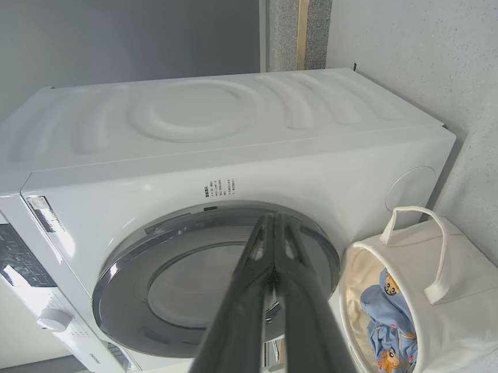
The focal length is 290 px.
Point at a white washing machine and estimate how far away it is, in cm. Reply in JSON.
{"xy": [107, 196], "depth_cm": 42.3}
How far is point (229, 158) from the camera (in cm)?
45.0
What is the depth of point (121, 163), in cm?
43.0
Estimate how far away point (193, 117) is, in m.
0.53
